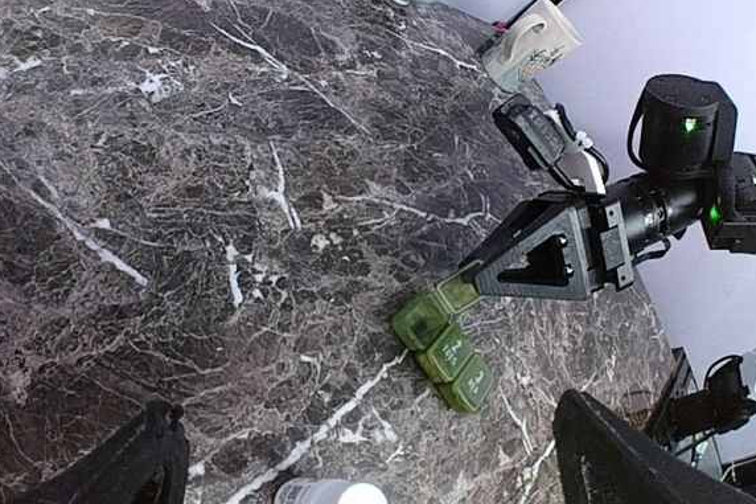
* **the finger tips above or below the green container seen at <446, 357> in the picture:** Below
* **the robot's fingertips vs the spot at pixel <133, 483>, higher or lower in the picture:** Higher
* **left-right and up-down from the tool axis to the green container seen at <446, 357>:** Right 5cm, then down 14cm
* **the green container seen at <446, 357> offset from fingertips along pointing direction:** 16cm
